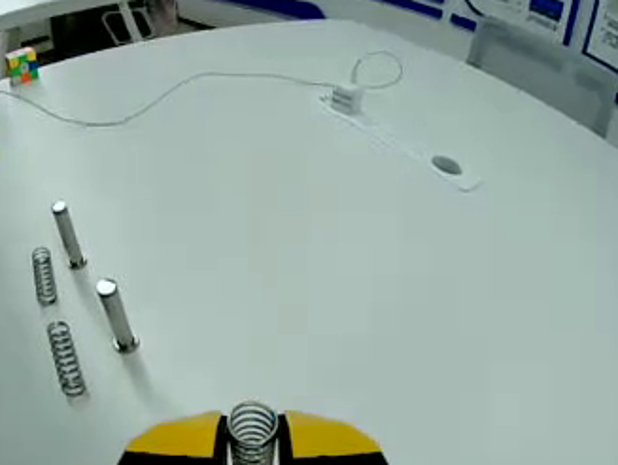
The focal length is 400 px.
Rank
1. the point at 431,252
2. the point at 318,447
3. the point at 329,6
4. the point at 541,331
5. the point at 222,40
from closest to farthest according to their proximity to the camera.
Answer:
the point at 318,447
the point at 541,331
the point at 431,252
the point at 222,40
the point at 329,6

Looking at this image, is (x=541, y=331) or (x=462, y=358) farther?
(x=541, y=331)

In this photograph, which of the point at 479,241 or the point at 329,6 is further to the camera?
the point at 329,6

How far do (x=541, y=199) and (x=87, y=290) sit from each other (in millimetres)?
509

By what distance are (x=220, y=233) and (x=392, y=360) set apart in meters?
0.171

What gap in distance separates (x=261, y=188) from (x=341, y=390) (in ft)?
0.700

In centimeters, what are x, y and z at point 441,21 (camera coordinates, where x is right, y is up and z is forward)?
(80.1, 119.7, 198.4)

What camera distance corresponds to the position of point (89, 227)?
30.6cm

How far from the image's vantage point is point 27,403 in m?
0.182

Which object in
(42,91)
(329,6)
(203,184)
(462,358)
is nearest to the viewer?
(462,358)

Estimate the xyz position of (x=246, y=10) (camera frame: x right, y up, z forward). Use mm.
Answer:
(-506, 1994, 3145)

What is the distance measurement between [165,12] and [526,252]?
261.9cm

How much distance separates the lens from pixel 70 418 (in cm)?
18.4

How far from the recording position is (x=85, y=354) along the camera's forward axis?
0.219 meters

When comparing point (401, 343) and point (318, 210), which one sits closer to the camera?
point (401, 343)

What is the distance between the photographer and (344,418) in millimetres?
219

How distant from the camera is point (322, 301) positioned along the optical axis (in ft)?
0.935

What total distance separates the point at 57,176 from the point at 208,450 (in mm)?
382

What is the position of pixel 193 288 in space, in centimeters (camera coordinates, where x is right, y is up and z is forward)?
(-8.3, -4.1, 27.7)

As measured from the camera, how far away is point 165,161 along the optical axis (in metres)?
0.396

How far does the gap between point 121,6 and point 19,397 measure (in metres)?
2.190

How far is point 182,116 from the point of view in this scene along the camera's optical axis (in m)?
0.480

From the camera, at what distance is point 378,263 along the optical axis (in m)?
0.324
